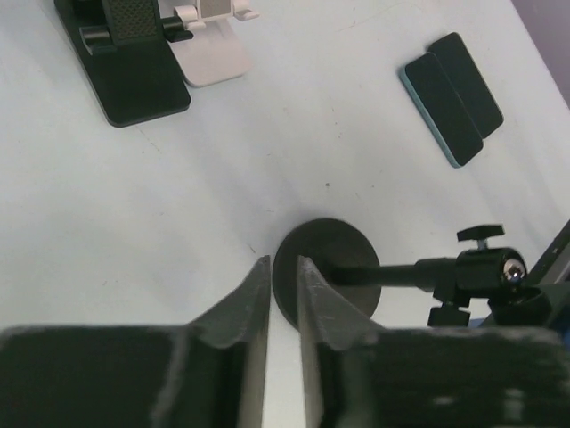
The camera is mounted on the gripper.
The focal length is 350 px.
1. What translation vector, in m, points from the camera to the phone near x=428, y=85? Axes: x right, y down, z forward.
0.179, -0.167, 0.440
